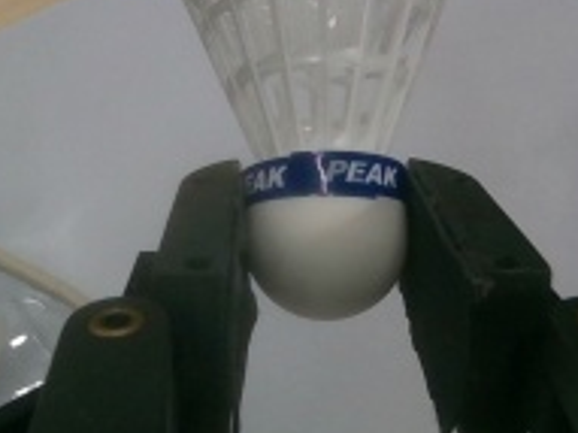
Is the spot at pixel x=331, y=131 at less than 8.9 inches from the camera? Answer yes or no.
yes
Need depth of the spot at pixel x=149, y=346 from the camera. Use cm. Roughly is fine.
It's roughly 7 centimeters from the lens.
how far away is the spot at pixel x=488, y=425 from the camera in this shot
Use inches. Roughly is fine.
It's about 3 inches away.
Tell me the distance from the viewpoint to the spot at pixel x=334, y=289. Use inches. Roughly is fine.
I'd say 4 inches.
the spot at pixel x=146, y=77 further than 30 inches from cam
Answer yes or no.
no
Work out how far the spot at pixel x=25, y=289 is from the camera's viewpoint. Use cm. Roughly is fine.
That's 33 centimeters.
